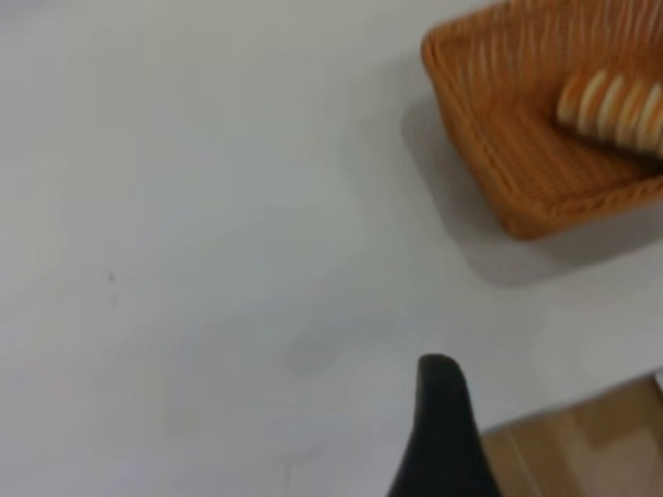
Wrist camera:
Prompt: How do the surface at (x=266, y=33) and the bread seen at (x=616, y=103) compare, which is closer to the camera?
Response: the bread seen at (x=616, y=103)

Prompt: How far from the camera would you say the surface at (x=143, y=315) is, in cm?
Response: 49.4 cm

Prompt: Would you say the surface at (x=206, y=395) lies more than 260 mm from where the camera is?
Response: yes

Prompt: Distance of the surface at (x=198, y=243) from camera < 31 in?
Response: yes

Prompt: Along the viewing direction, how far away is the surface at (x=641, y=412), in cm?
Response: 130.7 cm

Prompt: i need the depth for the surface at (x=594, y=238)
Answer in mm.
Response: 524 mm

